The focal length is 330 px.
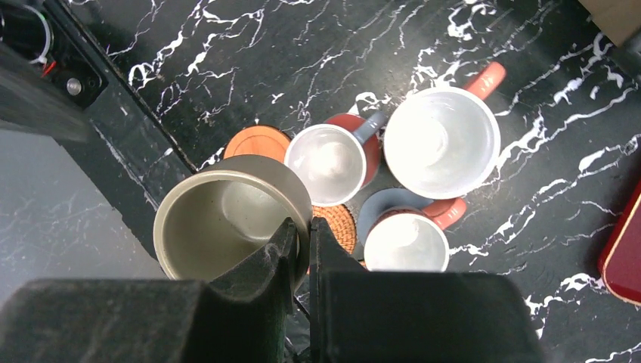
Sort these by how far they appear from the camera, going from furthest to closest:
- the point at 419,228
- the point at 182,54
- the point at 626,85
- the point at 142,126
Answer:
1. the point at 142,126
2. the point at 182,54
3. the point at 626,85
4. the point at 419,228

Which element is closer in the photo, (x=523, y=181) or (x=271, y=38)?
(x=523, y=181)

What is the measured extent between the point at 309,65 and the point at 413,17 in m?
0.115

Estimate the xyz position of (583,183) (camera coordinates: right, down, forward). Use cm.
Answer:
(26.0, -0.1, 32.0)

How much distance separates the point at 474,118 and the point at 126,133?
1.286ft

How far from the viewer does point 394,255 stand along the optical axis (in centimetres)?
27.7

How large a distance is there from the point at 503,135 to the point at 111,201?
0.470m

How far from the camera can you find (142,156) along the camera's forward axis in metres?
0.406

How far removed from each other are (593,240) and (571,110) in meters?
0.133

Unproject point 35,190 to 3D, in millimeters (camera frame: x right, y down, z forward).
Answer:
(-389, 7, 441)

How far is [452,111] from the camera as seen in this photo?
248 millimetres

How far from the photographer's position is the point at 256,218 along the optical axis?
176mm

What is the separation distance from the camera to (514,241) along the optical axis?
341mm

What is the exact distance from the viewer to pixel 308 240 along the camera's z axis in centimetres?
12.8

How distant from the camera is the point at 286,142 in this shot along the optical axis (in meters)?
0.362

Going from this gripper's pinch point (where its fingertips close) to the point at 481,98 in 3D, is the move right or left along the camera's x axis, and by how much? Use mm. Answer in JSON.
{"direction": "right", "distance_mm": 131}

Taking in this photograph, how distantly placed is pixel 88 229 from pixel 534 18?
22.54 inches

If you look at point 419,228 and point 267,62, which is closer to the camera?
point 419,228

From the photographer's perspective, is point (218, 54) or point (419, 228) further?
point (218, 54)

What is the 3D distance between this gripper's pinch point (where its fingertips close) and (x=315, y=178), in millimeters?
133

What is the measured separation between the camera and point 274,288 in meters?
0.069

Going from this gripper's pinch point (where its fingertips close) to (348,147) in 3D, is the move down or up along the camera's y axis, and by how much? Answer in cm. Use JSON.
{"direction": "up", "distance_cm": 4.9}

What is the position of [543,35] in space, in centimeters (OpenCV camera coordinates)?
(21.1, -14.2, 30.8)

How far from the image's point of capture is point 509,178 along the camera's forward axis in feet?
1.090

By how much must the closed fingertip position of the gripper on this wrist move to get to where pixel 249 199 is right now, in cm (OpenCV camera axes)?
(-3.0, -1.0, 2.3)

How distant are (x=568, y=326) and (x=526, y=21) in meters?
0.314

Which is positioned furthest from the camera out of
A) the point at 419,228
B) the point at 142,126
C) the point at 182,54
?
the point at 142,126
